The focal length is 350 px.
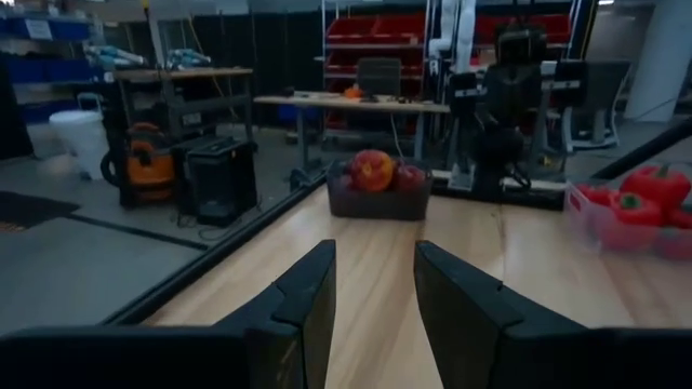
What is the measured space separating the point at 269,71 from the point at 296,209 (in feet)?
12.561

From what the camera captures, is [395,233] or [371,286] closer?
[371,286]

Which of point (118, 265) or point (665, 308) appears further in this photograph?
point (118, 265)

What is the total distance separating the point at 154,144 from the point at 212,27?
2.301 meters

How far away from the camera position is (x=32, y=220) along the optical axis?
248.6 cm

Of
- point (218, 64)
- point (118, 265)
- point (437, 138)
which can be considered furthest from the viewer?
point (218, 64)

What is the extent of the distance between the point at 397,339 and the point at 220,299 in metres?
0.219

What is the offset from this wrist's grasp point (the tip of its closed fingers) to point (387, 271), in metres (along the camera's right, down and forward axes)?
(0.045, 0.084, 0.379)

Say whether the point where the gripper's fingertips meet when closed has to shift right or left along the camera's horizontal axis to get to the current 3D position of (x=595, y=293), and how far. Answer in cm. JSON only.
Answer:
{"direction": "right", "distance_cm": 30.4}

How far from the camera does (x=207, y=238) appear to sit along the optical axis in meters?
2.275

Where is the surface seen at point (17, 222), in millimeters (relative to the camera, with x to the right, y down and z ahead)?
(-2349, 172, 2464)

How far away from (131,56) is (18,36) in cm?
119.3

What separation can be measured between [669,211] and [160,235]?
2.509m

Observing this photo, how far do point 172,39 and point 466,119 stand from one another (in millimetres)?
4328

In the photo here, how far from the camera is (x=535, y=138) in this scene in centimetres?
259.1

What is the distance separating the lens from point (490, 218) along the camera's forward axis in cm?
64.7

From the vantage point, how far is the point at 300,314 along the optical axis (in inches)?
2.42

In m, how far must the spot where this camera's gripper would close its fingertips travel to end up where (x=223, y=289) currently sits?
0.393

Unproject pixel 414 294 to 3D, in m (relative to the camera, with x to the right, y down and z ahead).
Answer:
(0.084, 0.122, 0.442)

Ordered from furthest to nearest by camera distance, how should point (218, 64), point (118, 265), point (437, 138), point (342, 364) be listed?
point (218, 64) > point (437, 138) > point (118, 265) > point (342, 364)

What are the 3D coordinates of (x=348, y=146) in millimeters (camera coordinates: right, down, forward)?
(4, -585, 3993)

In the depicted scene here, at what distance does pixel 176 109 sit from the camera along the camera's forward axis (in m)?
3.308

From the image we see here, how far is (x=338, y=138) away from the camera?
403.9 centimetres

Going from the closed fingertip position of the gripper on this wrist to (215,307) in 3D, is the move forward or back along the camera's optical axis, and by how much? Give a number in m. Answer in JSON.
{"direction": "forward", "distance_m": 0.306}

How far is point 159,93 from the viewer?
133.26 inches

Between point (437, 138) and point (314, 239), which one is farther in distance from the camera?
point (437, 138)

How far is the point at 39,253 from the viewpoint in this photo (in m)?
2.088
